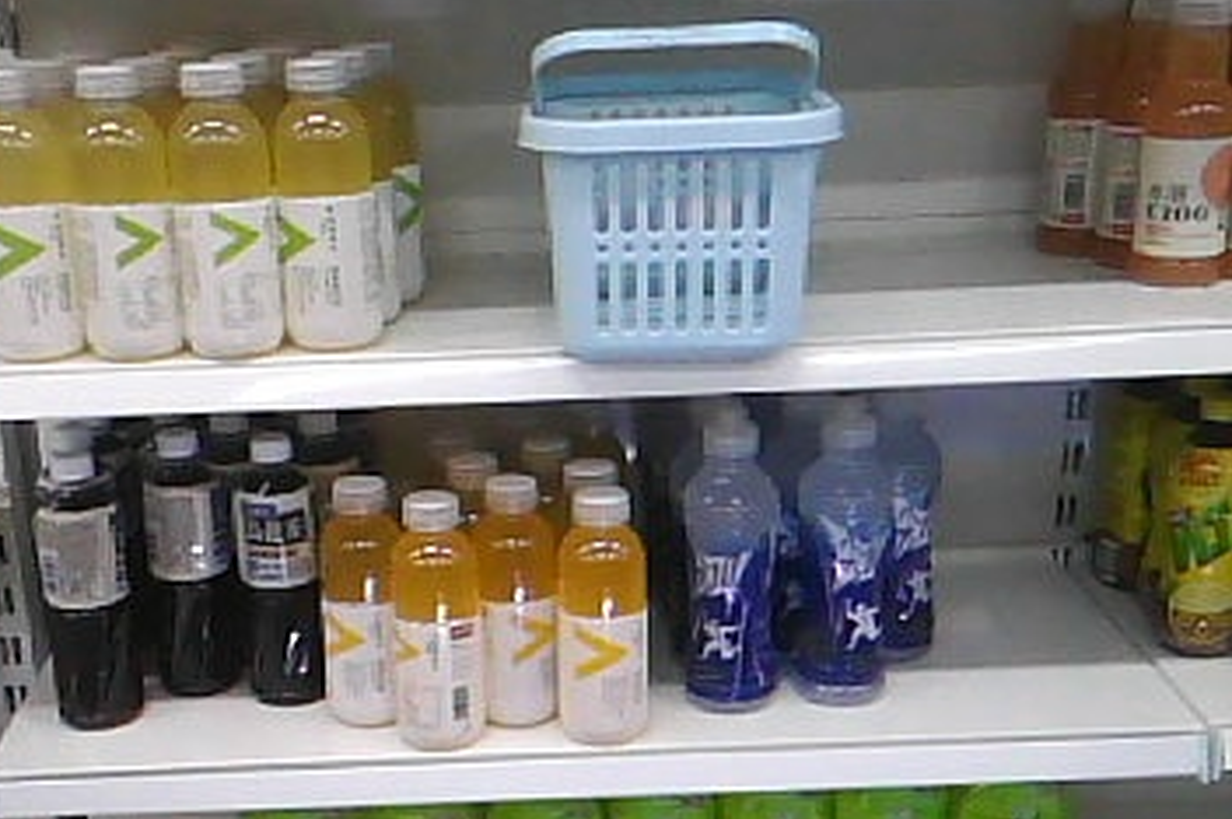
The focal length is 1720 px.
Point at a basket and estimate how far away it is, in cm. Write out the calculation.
Pixel: (670, 243)
Opposite edges: (544, 201), (816, 186)
Size in the image = √((816 - 544)² + (201 - 186)²) = 272 px
Real size ≈ 16.6 cm
Distance from the camera = focal length · real size / size in the image = 1720 · 16.6 / 272 = 105.0 cm
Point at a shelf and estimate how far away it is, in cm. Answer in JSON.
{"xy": [985, 337], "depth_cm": 113.4}
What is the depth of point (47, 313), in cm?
112.5
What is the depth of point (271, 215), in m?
1.108
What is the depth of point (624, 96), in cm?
126.2
